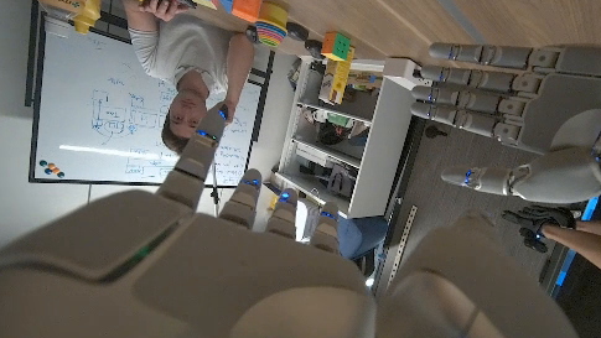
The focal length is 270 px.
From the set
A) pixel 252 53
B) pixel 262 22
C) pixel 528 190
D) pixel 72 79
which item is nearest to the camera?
pixel 528 190

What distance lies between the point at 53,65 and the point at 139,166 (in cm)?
59.4

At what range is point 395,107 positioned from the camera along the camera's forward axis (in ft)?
5.494

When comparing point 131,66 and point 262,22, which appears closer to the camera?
point 262,22

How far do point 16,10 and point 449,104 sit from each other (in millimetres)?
2098

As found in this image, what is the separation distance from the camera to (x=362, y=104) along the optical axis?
77.22 inches

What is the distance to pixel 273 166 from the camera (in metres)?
2.492

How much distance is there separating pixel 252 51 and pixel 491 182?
1.104 m

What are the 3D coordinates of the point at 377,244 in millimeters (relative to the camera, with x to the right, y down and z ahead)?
(559, 502, 1919)

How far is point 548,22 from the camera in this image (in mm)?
316

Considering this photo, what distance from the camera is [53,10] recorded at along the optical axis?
0.509m

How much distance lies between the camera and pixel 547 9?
0.291 m

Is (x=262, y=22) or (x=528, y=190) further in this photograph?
(x=262, y=22)

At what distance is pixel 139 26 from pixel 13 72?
37.18 inches

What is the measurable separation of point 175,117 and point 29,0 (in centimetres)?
103.2

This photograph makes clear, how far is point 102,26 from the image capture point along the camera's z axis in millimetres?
1520

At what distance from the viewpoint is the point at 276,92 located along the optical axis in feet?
7.692

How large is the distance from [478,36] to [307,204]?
1.668 metres

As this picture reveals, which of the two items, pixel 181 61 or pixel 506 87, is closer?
pixel 506 87

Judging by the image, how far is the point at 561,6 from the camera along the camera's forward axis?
27.8cm

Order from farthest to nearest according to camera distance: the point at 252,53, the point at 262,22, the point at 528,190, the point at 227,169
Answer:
1. the point at 227,169
2. the point at 252,53
3. the point at 262,22
4. the point at 528,190

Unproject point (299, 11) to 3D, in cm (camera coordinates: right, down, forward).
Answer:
(0.1, -33.4, 63.4)

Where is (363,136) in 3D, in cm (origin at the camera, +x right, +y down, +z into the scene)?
(44.8, -20.8, 187.1)
